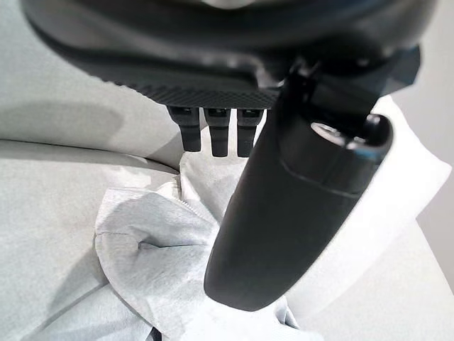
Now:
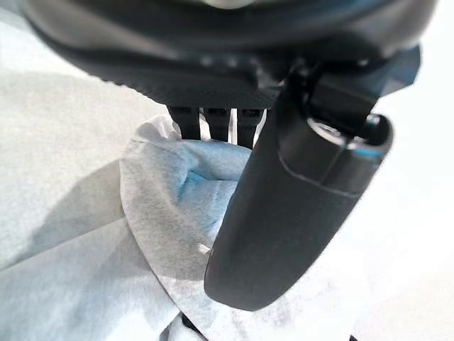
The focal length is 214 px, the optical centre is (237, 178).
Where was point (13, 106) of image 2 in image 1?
[12, 222]
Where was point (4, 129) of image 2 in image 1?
[9, 242]
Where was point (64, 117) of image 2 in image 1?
[48, 219]
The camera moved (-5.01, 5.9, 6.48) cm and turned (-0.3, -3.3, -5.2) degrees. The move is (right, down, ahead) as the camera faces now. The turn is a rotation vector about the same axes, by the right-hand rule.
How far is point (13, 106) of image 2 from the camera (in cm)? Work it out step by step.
Same point in image 1: (12, 222)
Lens distortion: small
Without the rotation = (12, 222) rotated by (0.3, 3.3, 5.2) degrees = (34, 200)
Parallax in y = 200 − 106 = 94 px
Pixels from centre = 200 − 178 = 22 px
Depth = (focal length × move down − pixels from centre × move ahead) / parallax = (214 × 5.9 − 22 × 6.48) / 94 = (1262.6 − 142.56) / 94 = 1120.04 / 94 = 11.9 cm
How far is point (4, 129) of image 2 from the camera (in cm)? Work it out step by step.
Same point in image 1: (9, 242)
Lens distortion: small
Without the rotation = (9, 242) rotated by (0.3, 3.3, 5.2) degrees = (30, 218)
Parallax in y = 218 − 129 = 89 px
Pixels from centre = 218 − 178 = 40 px
Depth = (focal length × move down − pixels from centre × move ahead) / parallax = (214 × 5.9 − 40 × 6.48) / 89 = (1262.6 − 259.2) / 89 = 1003.4 / 89 = 11.3 cm
